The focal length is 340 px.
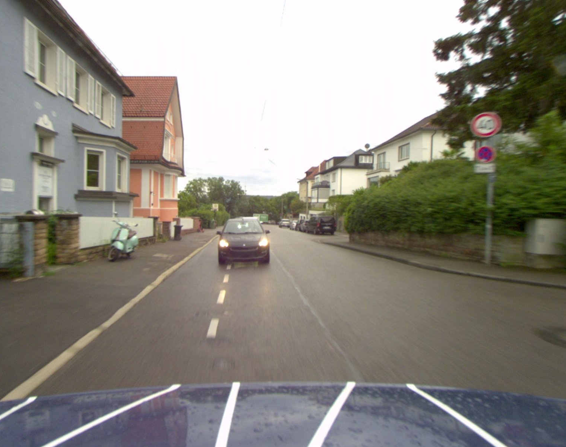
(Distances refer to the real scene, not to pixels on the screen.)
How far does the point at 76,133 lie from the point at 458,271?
12921 mm

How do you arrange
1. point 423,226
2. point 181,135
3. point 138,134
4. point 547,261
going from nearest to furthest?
point 547,261, point 423,226, point 138,134, point 181,135

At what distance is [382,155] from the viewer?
45349 millimetres

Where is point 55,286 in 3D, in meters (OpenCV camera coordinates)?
(-4.82, 1.34, 6.59)

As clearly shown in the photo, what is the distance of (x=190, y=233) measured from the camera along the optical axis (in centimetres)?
2710

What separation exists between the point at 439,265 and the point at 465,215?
5.14ft

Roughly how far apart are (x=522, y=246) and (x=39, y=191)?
13233 mm

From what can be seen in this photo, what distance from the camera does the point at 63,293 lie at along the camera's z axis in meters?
6.09

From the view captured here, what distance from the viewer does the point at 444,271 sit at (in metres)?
9.31

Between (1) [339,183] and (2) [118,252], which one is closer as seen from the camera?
(2) [118,252]

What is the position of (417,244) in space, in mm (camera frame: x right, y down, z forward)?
(4614, 740, 12854)

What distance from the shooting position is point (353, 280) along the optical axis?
340 inches

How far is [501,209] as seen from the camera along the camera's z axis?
8.93m

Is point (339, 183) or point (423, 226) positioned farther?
point (339, 183)

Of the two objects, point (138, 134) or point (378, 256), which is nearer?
point (378, 256)

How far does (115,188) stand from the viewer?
1315 cm

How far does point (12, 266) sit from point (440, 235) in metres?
11.3

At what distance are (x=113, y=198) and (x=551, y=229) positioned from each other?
13.7 metres

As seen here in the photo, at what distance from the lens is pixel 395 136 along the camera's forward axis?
46292mm

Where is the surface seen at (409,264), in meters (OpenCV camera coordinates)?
(3.63, 1.19, 10.73)

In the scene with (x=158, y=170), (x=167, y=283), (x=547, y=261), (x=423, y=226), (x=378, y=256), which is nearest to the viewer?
(x=167, y=283)

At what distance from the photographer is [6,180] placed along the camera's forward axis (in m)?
8.02

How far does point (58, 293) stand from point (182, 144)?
26253 mm
